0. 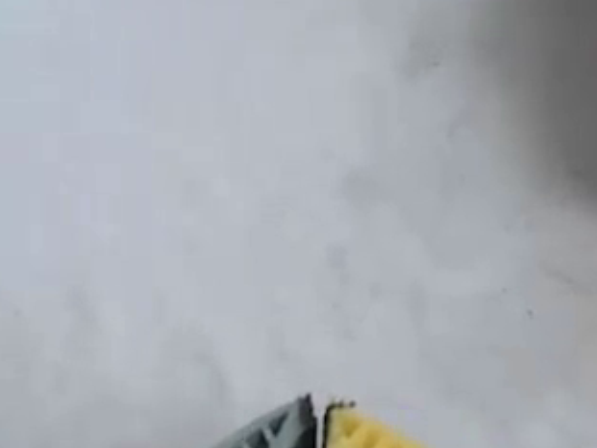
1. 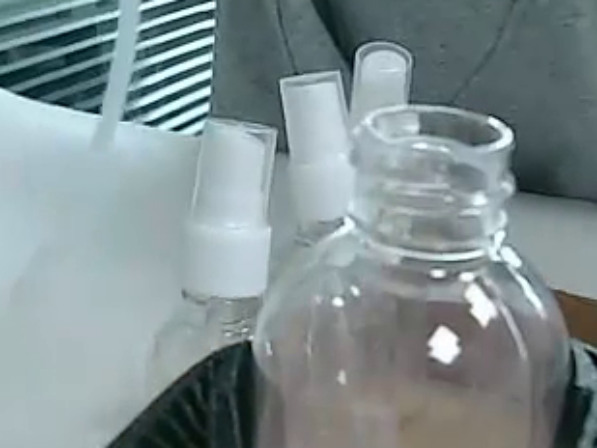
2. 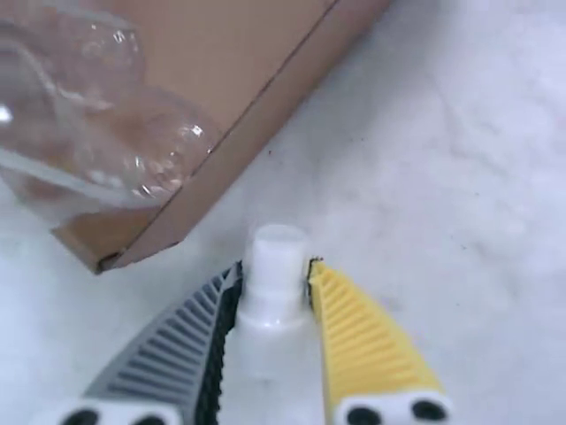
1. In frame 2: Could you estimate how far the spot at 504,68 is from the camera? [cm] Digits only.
14.1
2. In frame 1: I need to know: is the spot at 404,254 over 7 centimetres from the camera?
Yes.
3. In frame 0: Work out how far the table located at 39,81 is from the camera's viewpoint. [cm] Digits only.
27.8
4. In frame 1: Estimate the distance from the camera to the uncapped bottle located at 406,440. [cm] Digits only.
11.6
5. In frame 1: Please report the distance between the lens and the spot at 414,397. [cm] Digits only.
11.5
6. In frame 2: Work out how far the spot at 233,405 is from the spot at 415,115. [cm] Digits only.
14.7
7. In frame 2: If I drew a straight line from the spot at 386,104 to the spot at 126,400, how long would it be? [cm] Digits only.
12.7
